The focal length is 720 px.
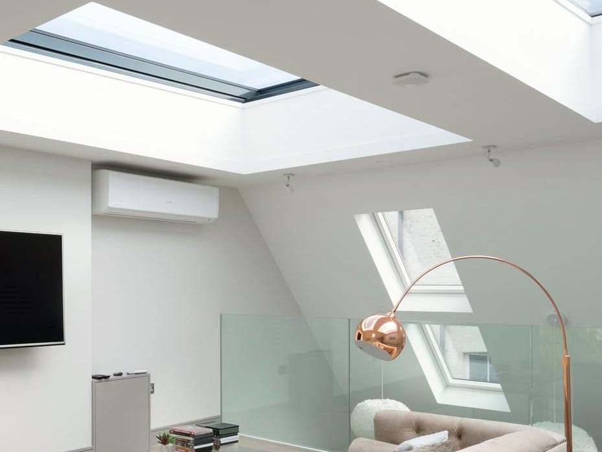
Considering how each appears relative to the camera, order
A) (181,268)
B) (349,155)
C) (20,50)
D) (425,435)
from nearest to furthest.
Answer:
(425,435), (20,50), (349,155), (181,268)

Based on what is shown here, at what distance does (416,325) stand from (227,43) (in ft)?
10.0

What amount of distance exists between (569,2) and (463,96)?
99 cm

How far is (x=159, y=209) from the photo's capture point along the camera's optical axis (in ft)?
20.6

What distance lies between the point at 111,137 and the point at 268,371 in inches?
98.0

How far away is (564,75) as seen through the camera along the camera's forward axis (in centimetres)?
444

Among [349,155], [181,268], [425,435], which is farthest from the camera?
[181,268]

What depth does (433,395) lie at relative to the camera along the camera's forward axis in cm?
543

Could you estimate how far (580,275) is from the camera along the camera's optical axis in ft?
20.2

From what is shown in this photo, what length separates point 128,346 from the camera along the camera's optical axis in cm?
635

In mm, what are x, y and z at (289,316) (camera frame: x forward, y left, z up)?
(8184, 143, -1024)

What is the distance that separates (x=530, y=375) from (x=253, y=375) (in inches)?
96.0

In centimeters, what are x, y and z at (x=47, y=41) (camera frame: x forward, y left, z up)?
(485, 176, 128)

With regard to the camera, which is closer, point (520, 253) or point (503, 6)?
point (503, 6)

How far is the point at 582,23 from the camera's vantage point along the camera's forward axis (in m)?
4.73

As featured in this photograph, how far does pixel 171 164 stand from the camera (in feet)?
19.6

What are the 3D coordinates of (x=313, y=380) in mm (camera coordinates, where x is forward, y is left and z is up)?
(6011, -94, -1289)

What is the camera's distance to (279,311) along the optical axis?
8.18 meters

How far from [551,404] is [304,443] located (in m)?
2.06

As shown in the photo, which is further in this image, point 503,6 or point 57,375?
point 57,375

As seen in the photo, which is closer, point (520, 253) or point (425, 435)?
point (425, 435)

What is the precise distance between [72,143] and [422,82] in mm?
2630

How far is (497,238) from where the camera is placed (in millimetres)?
6388
